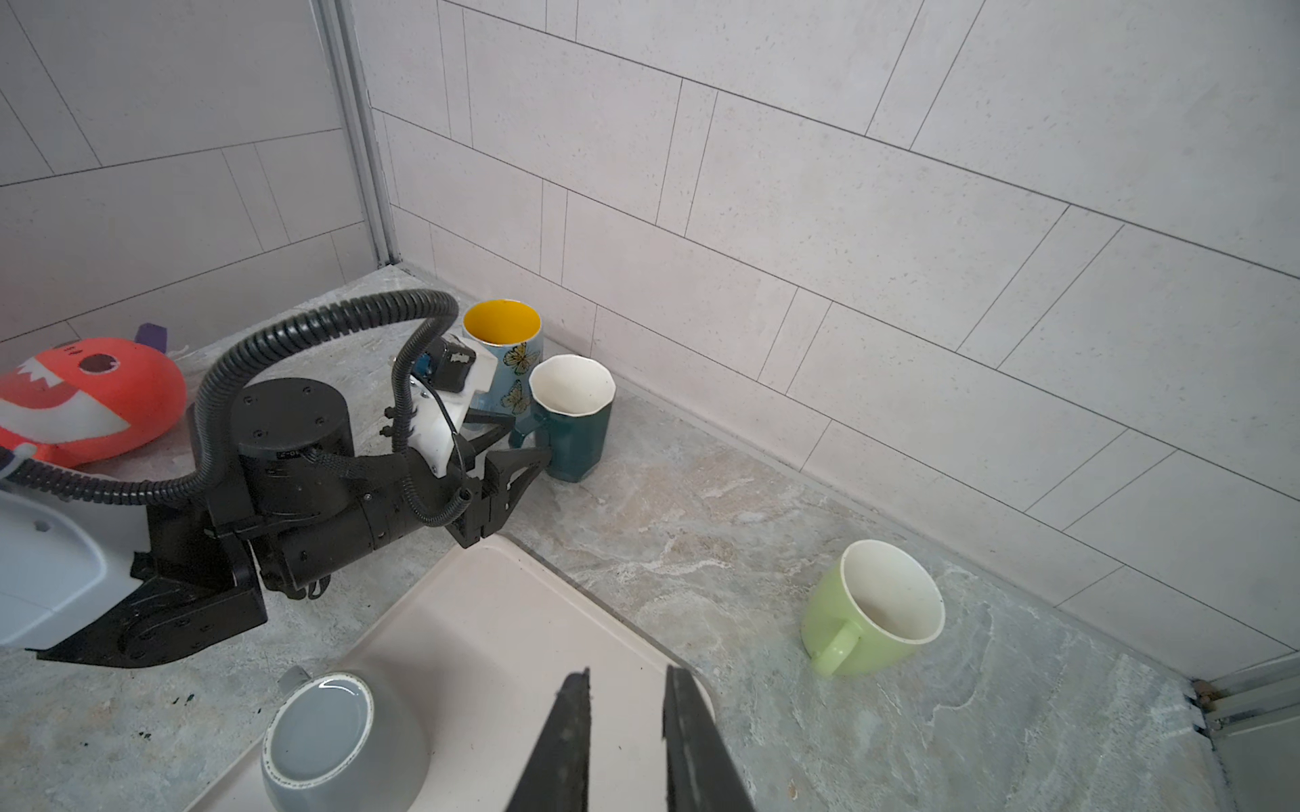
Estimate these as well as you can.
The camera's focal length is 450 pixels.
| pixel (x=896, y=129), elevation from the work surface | 336 mm |
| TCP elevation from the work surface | 303 mm |
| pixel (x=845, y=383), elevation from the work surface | 116 mm |
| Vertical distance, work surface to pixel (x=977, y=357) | 197 mm |
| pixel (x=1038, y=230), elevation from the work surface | 303 mm |
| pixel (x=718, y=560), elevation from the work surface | 0 mm |
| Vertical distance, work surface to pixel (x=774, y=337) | 130 mm |
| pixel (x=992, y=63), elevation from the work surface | 385 mm |
